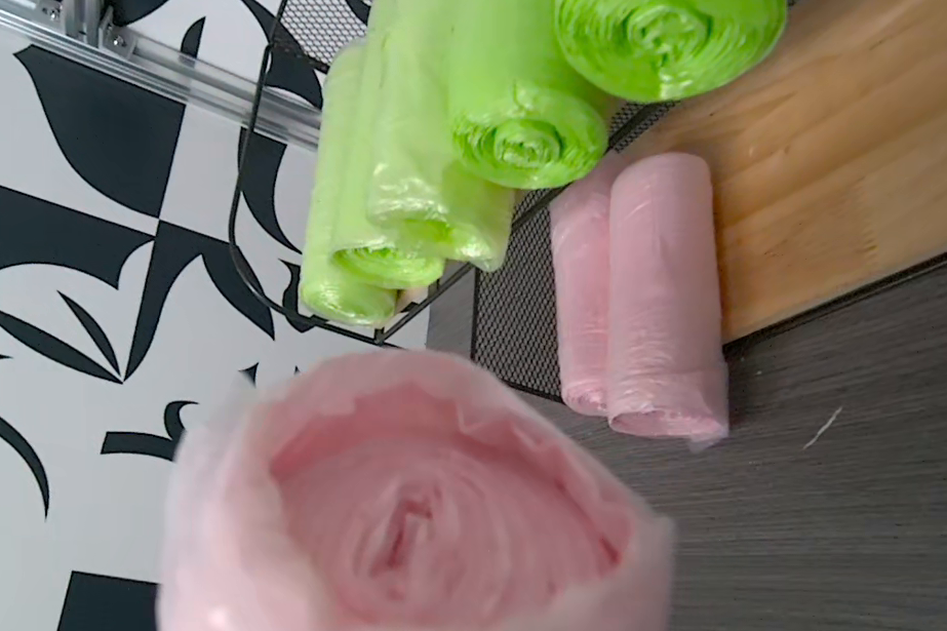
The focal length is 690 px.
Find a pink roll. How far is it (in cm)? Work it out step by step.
Location: (667, 330)
Edges: (608, 298), (719, 298)
Size in pixels = 719 − 608 = 111 px
True size ≈ 5.2 cm
Distance from the camera = focal length × true size / size in pixels = 690 × 5.2 / 111 = 32.3 cm
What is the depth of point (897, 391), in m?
0.28
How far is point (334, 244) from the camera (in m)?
0.30
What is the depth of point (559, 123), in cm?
19.6
